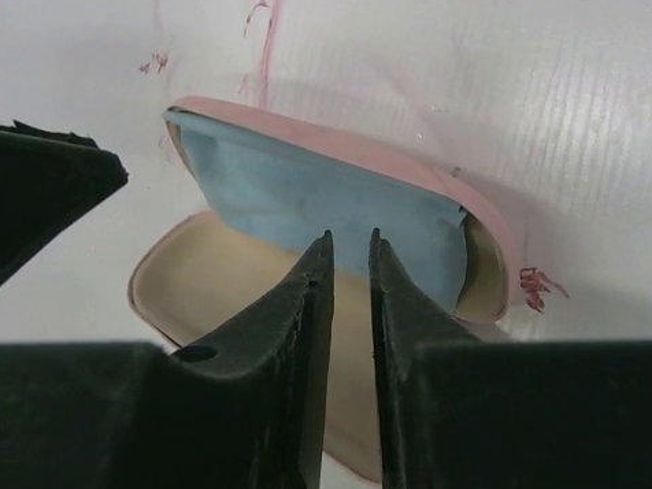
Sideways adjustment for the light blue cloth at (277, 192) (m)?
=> Left by 0.032 m.
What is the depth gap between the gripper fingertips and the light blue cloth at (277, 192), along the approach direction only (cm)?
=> ~5.6 cm.
